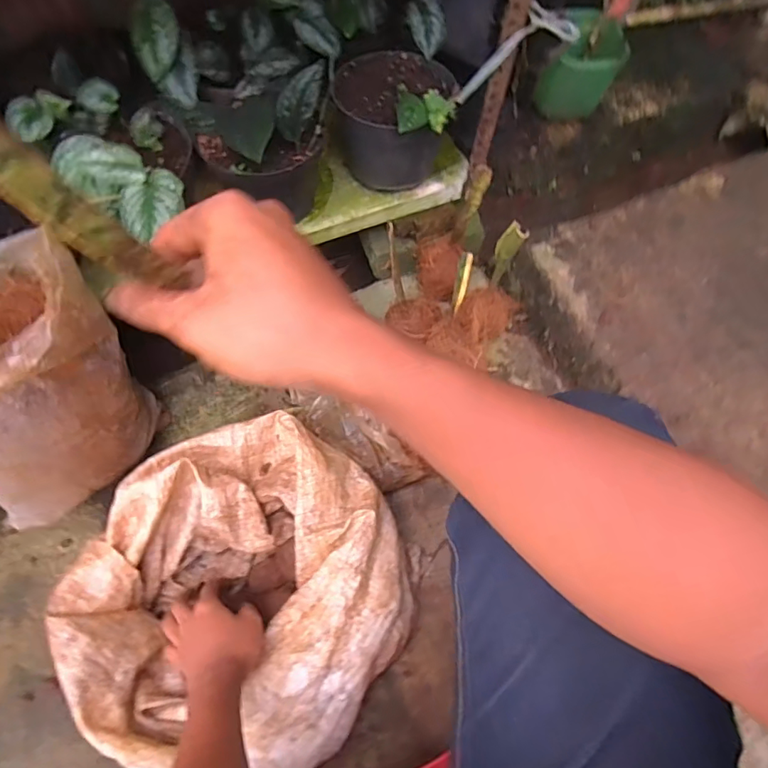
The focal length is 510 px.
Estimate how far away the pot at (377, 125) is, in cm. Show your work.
Edge pixels: (394, 50), (394, 191)
True size ≈ 21.8 cm
Apparent size = 191 - 50 = 141 px
Depth = focal length · true size / apparent size = 510 · 21.8 / 141 = 78.9 cm
